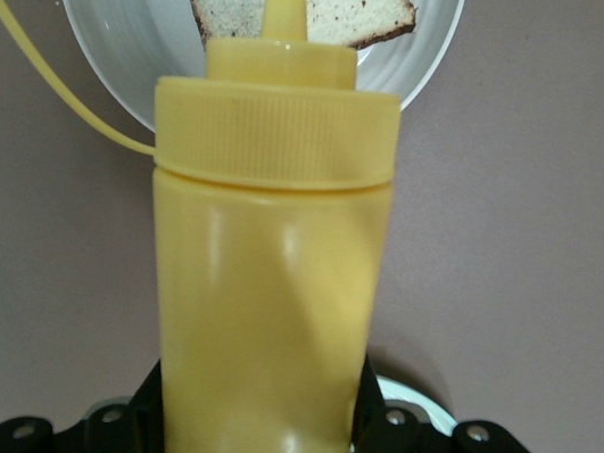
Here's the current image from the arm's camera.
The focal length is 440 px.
[request] what is distance of the yellow squeeze bottle at pixel (x=272, y=281) to the camera
[reply] 87 millimetres
[request] Estimate depth: the spot at (x=414, y=5).
[reply] 217 millimetres
[request] Next, the distance between the yellow squeeze bottle at pixel (x=272, y=281) and the spot at (x=58, y=23).
[reply] 230 millimetres
[request] Does the spot at (x=455, y=2) fall at a range of less than 150 millimetres from the camera? (Y/N)
[reply] N
[request] Going by depth from the camera, is the spot at (x=464, y=287) the nearer one relative to the spot at (x=58, y=23)? (Y/N)
[reply] N
